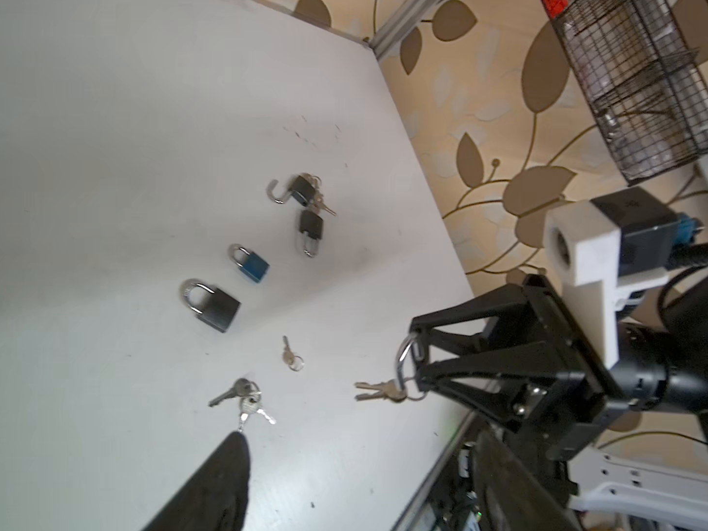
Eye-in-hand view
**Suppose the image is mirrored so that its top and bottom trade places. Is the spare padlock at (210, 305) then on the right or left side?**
left

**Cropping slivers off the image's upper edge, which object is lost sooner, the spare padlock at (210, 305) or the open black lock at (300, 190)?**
the open black lock

